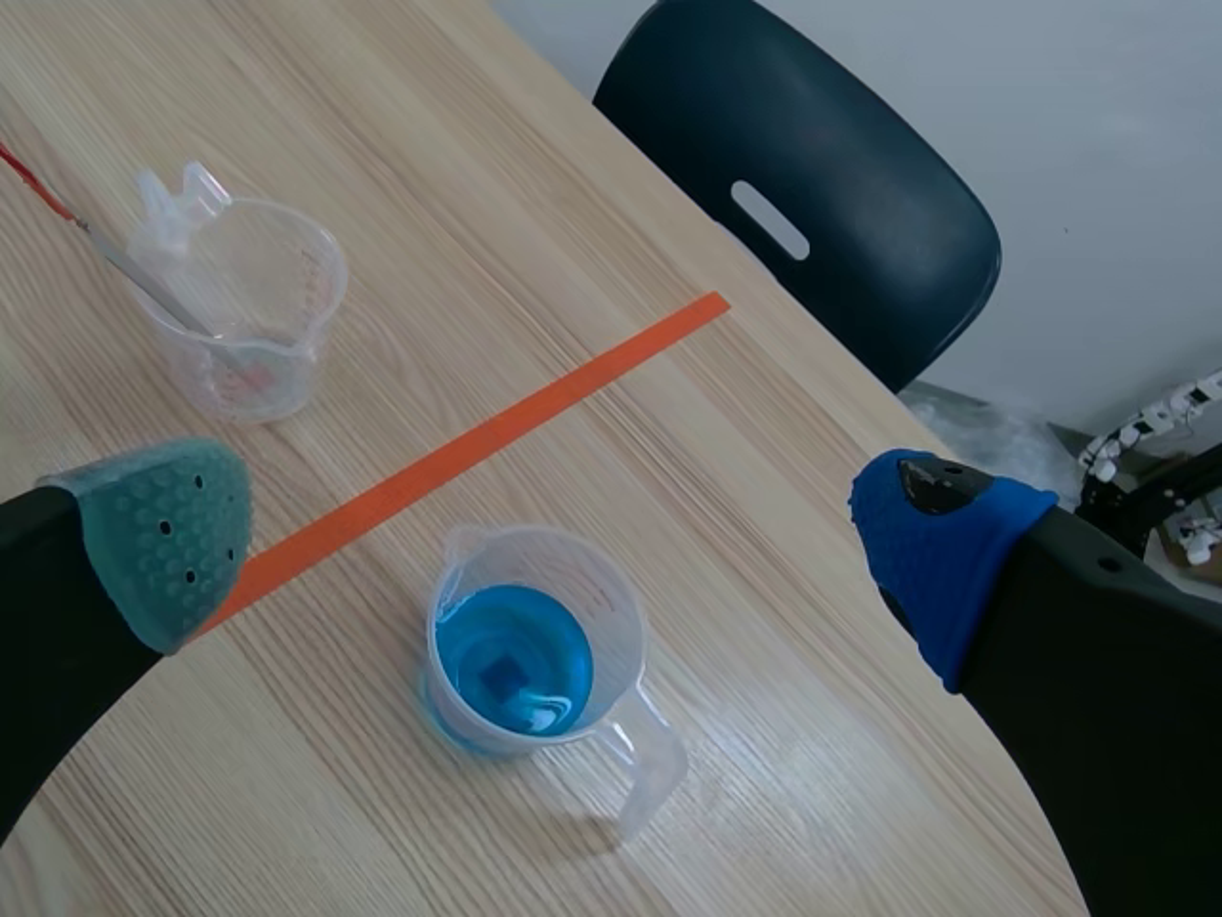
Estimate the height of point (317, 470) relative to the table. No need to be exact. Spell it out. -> zero centimetres
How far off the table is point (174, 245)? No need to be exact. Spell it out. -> seven centimetres
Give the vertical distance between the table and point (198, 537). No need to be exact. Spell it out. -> twenty-eight centimetres
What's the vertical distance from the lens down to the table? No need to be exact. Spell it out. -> thirty-eight centimetres
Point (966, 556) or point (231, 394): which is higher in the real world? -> point (966, 556)
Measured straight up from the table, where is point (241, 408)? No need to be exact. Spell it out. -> three centimetres
